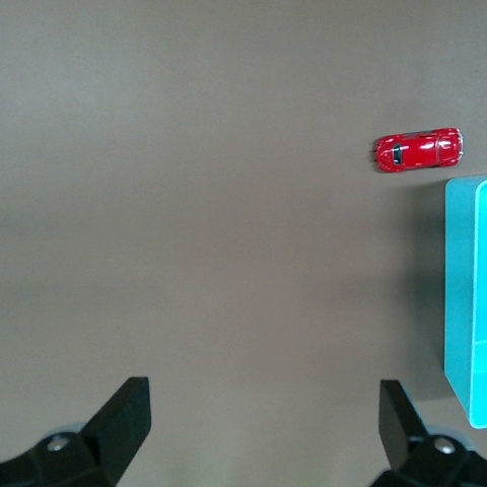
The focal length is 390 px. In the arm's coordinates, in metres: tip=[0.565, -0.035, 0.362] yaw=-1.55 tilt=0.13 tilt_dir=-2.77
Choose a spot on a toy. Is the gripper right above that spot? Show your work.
Toy: at (419, 149)
Going straight down, the gripper lands at: (270, 224)
Offset right in the picture: about 0.185 m
Offset up in the picture: about 0.095 m
Picture right, in the arm's axes = (cos(yaw), sin(yaw)) = (cos(-1.55), sin(-1.55)) = (0.021, -1.000)
Picture up, in the arm's axes = (-sin(yaw), cos(yaw)) = (1.000, 0.021)
Move = offset right * picture right + offset up * picture up = 0.185 * (0.021, -1.000) + 0.095 * (1.000, 0.021) = (0.099, -0.183) m
Target = tip + move = (0.565, -0.035) + (0.099, -0.183) = (0.664, -0.218) m
Length of the move = sqrt(0.099^2 + (-0.183)^2) = 0.208 m
Lined up (within 0.02 m)? 0.208 >= 0.02, so no
